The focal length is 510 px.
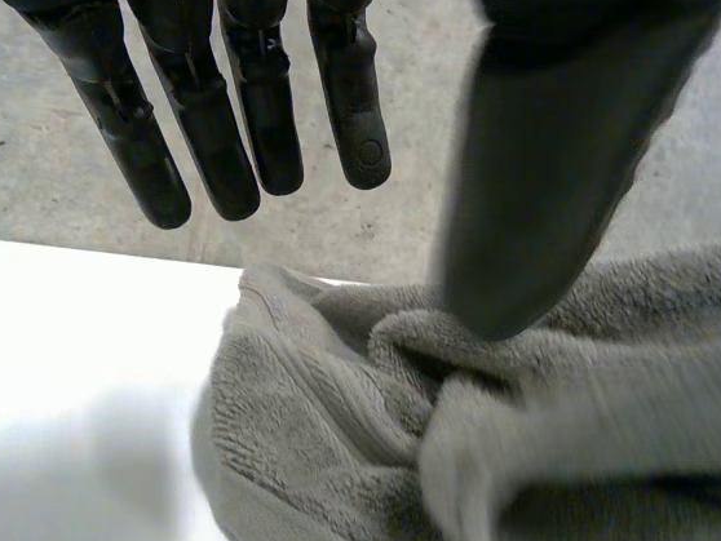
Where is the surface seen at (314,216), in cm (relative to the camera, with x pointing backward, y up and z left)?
(-64.5, 6.9, 5.9)

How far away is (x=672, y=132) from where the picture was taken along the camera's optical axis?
84.4 centimetres

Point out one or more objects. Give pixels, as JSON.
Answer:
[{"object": "towel", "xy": [340, 470]}]

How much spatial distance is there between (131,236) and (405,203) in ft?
1.142

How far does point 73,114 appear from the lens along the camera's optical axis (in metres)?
0.517

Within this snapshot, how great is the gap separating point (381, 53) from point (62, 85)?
365 mm

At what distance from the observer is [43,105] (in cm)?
50.4

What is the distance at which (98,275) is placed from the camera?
0.476 m

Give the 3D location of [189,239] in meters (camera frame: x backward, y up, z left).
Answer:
(-0.592, 0.037, 0.203)

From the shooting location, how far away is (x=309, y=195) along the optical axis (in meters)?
0.636

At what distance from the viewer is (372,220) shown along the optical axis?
678 millimetres

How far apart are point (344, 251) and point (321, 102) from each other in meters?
0.190

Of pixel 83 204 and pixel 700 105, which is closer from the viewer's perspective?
pixel 83 204

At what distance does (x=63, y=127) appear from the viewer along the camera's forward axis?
1.692 ft

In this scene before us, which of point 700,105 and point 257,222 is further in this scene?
point 700,105

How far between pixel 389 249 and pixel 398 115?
17.7 cm

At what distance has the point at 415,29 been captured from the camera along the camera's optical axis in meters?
0.641
